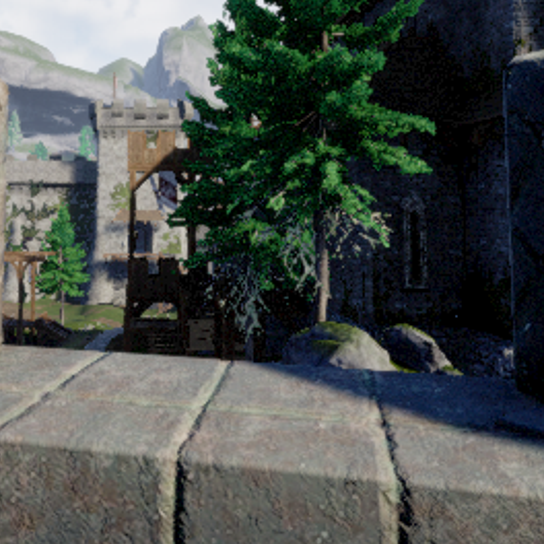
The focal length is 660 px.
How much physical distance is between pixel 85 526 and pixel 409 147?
63.8 feet

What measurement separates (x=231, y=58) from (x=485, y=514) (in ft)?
48.8

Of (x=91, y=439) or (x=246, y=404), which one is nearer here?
(x=91, y=439)

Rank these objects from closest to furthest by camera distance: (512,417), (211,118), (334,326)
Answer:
1. (512,417)
2. (334,326)
3. (211,118)

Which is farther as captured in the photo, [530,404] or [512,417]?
[530,404]

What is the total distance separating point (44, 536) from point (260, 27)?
15.0 metres

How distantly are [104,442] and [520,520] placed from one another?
0.84 m

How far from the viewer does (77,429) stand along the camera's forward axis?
1.61 meters

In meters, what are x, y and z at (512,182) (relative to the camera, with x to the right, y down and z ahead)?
(0.70, -0.29, 2.16)

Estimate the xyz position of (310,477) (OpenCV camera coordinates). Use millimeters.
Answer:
(59, 401, 1488)

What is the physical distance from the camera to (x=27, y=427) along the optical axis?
159 centimetres

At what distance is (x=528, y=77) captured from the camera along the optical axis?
208 cm

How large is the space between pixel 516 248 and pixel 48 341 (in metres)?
53.3

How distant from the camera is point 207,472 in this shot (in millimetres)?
1502

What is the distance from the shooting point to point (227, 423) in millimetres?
1731

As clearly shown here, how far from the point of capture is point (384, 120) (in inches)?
556

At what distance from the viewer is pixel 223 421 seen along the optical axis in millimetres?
1744

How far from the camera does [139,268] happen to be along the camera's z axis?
40.3 metres

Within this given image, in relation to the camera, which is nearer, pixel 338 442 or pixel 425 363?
pixel 338 442

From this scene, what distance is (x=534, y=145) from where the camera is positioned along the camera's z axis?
6.86 feet

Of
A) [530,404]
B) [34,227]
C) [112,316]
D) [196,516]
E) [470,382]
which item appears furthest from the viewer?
[34,227]

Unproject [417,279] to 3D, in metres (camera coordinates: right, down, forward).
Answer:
(3.93, 0.00, 20.28)

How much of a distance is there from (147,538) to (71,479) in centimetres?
20
